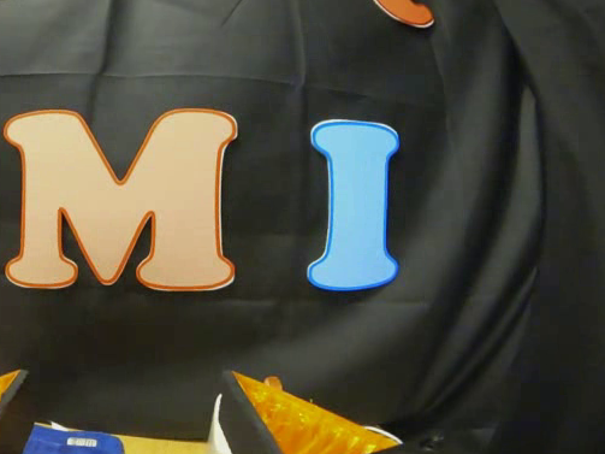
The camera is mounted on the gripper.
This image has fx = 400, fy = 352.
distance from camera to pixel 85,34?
20.5 inches
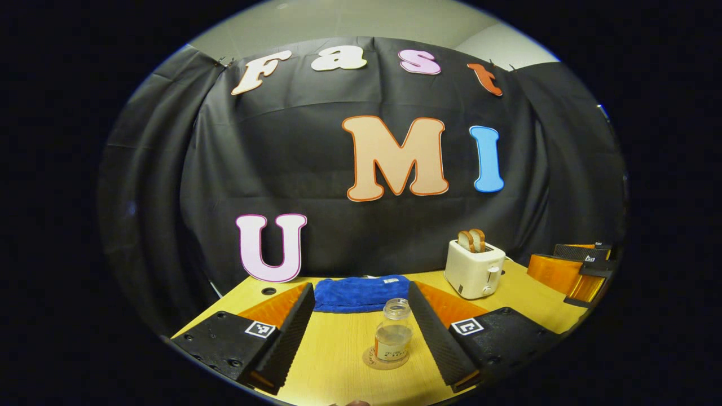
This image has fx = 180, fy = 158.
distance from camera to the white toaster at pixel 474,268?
14.4 inches
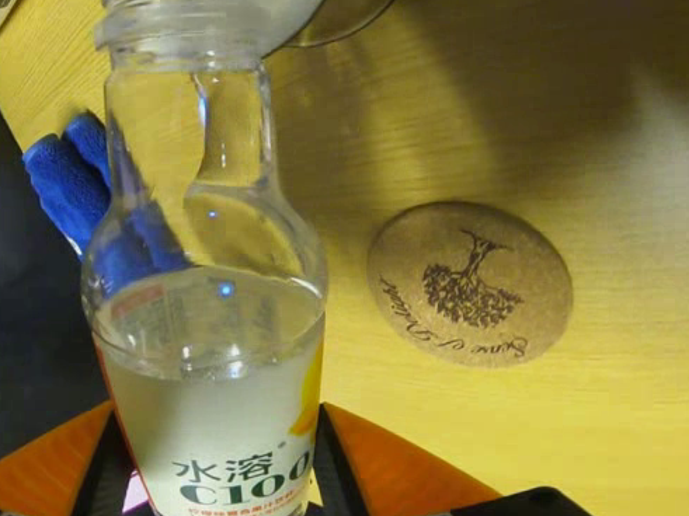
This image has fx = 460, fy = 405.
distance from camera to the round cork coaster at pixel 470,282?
7.1 inches
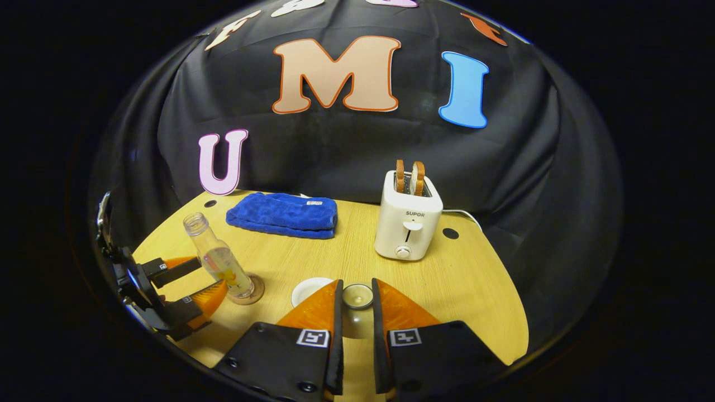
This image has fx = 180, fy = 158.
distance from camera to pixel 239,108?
18.8 inches
